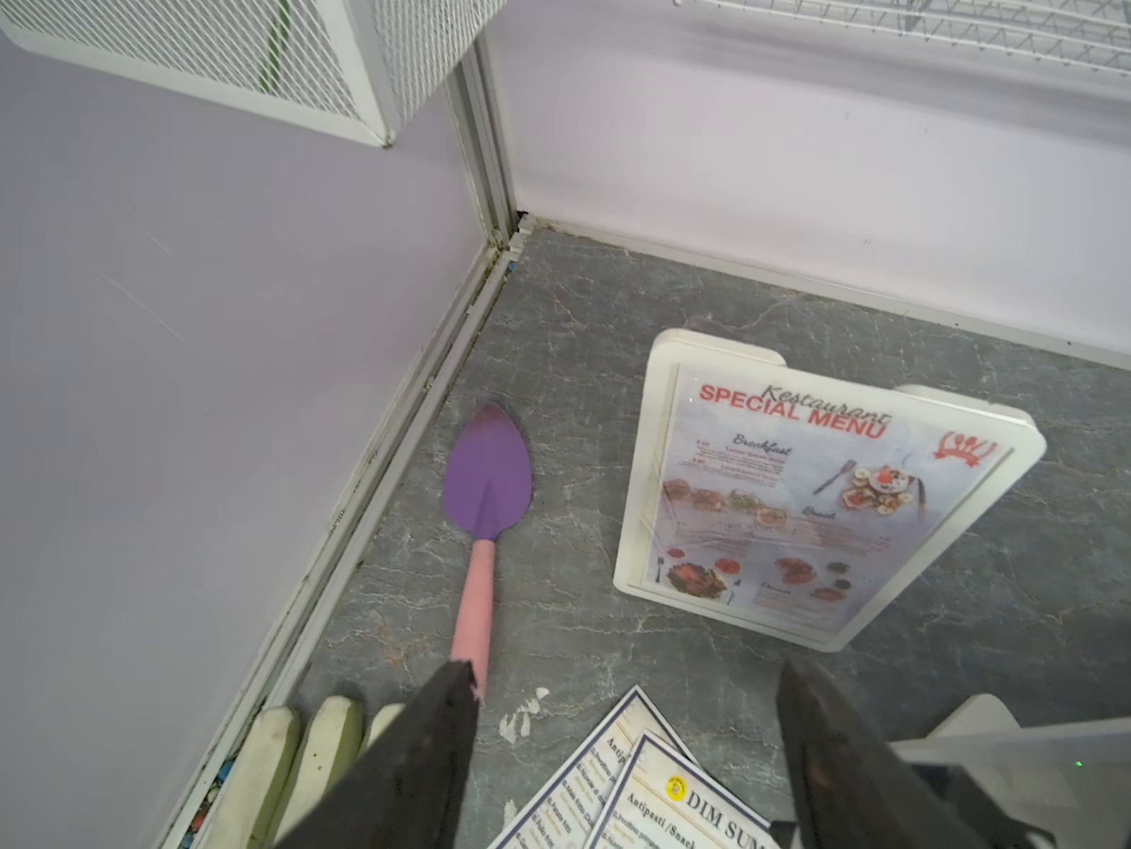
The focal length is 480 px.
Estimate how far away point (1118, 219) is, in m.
0.401
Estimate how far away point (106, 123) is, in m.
0.221
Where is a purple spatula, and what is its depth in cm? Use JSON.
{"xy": [486, 490], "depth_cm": 39.1}
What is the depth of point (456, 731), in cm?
8.6
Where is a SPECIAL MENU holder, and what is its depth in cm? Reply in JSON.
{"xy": [806, 484], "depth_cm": 24.3}
